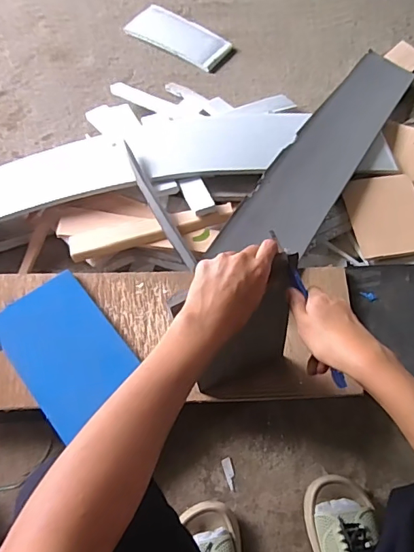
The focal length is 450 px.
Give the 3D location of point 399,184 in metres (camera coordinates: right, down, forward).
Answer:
(0.394, -0.184, 0.901)

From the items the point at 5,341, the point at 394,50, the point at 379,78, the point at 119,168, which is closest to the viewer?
the point at 5,341

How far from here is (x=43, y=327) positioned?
741mm

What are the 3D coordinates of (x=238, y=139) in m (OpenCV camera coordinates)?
(0.066, -0.256, 0.897)

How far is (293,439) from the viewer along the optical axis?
703 millimetres

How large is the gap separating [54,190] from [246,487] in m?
0.607

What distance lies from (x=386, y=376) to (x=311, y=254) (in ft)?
1.629

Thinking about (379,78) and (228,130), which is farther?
(379,78)

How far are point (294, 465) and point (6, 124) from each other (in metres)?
0.914

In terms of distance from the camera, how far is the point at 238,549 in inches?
23.75

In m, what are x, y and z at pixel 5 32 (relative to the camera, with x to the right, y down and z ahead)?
(-0.462, -0.561, 1.199)

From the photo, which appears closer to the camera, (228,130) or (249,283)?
(249,283)

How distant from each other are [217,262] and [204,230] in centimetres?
37.8

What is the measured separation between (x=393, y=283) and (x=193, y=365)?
1.721ft

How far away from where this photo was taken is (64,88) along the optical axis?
1.110 m

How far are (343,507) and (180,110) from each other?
0.816m

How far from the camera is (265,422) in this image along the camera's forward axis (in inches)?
28.20

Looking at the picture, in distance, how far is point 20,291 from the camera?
777mm

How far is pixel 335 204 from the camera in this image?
33.78 inches

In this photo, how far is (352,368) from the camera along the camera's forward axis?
1.169 feet

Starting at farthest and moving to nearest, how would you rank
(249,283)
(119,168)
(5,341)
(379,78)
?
(379,78) → (119,168) → (5,341) → (249,283)

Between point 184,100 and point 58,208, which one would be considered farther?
point 184,100

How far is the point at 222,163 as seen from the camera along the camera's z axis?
0.854 m
